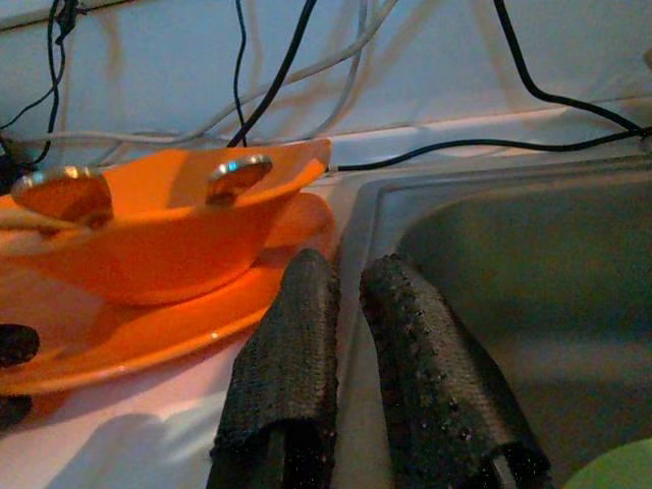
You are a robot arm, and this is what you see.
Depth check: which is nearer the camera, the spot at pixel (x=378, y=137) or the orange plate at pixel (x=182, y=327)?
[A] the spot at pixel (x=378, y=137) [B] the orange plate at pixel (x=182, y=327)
B
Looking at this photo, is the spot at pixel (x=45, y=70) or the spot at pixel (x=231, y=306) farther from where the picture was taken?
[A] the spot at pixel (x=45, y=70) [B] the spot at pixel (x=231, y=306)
A
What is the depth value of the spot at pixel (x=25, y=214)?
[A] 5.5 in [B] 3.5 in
A
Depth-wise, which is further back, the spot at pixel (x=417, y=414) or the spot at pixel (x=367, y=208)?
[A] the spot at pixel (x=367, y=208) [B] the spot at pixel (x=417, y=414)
A
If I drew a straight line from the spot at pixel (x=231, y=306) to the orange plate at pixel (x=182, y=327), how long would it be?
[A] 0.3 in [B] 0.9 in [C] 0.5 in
B
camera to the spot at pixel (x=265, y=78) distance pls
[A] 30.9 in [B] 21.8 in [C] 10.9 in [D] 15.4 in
D
